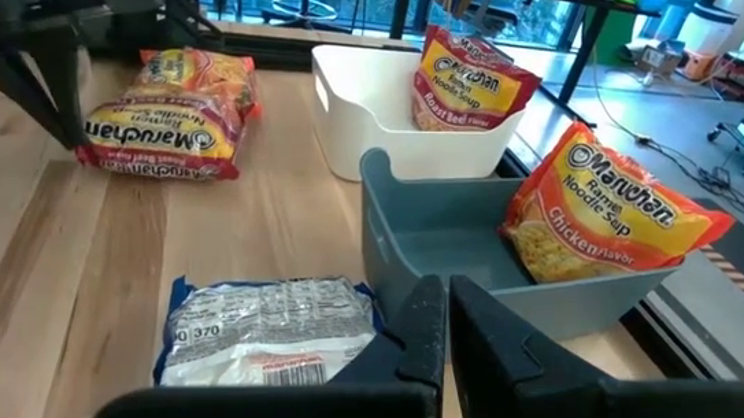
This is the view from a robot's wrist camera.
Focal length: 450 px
1. Does the orange Maruchan packet at pixel (599, 222) lie on the left-hand or right-hand side of the gripper?
Right!
2. Distance from the jaw tips to the orange Maruchan packet at pixel (599, 222) along the approach axis?
198 millimeters more.
